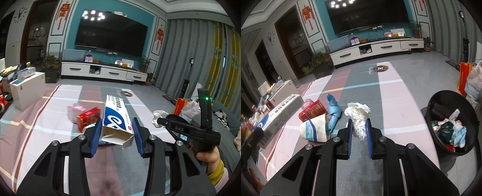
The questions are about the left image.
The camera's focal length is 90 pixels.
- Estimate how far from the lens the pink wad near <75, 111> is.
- 11.2 in.
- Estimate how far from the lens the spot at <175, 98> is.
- 82.1 in.
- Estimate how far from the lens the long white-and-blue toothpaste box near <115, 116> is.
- 4.9 in.
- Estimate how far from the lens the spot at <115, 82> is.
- 85.2 in.
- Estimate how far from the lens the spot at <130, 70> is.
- 83.0 in.
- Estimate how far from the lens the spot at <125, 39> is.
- 75.8 in.
